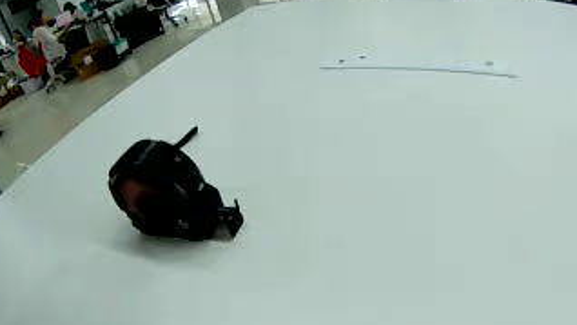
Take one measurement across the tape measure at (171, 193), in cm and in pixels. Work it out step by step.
True size ~ 9.8 cm
Edge pixels: (142, 140), (197, 240)
Size in pixels = sqrt((197 - 142)**2 + (240 - 140)**2) = 114 px
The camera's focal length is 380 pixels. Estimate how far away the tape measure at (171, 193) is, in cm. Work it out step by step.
Depth = focal length * true size / size in pixels = 380 * 9.8 / 114 = 32.7 cm
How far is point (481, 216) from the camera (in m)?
0.256
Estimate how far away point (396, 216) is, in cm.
28.5
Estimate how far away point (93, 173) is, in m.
0.507
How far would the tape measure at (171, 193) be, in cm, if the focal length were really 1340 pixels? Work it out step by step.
Depth = focal length * true size / size in pixels = 1340 * 9.8 / 114 = 115.2 cm
